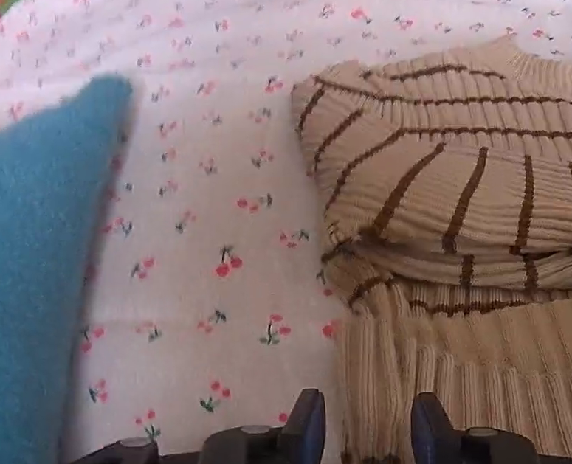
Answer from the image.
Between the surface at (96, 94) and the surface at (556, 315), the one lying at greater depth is the surface at (96, 94).
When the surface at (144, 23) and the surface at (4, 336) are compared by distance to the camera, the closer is the surface at (4, 336).
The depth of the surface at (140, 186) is 32.0 cm.
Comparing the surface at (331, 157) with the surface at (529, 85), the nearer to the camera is the surface at (331, 157).
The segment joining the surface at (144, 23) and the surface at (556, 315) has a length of 40.2 cm.
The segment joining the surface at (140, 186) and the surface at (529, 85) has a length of 26.4 cm.
